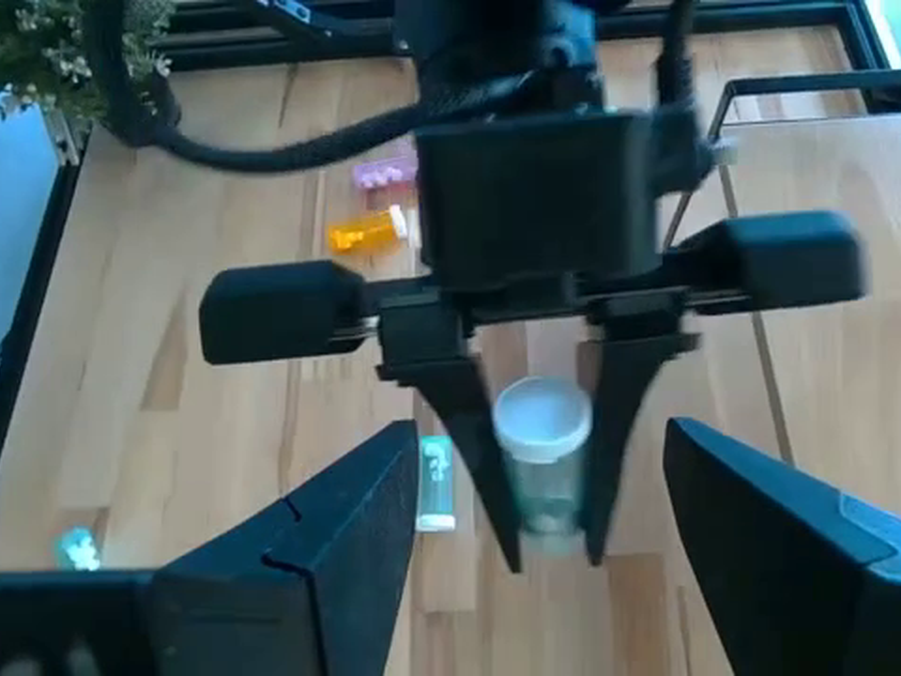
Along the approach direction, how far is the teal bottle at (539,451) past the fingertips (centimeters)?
6.3 cm
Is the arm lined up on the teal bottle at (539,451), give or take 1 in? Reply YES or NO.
NO
